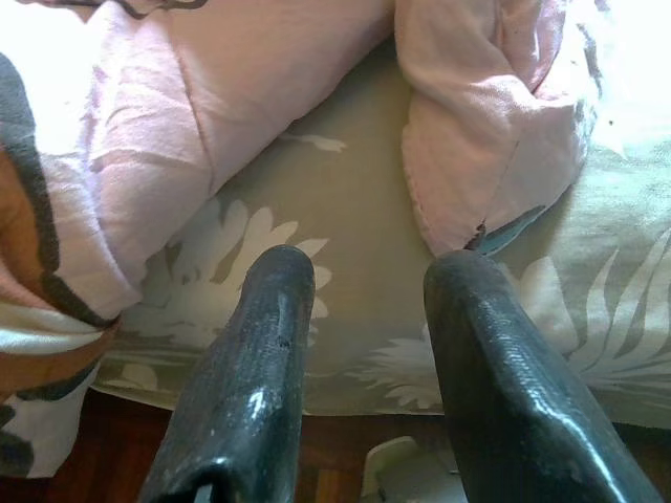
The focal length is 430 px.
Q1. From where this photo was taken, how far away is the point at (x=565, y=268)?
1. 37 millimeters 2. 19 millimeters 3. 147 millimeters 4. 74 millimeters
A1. 3

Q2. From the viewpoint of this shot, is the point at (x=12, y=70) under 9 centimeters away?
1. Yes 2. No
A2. 2

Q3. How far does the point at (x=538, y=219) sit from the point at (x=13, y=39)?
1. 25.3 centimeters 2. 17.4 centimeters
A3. 2

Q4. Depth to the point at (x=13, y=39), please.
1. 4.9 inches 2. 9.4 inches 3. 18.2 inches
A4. 1

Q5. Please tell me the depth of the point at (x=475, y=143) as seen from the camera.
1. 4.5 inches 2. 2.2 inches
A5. 1

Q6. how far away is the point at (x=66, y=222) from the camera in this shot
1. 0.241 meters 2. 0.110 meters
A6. 2

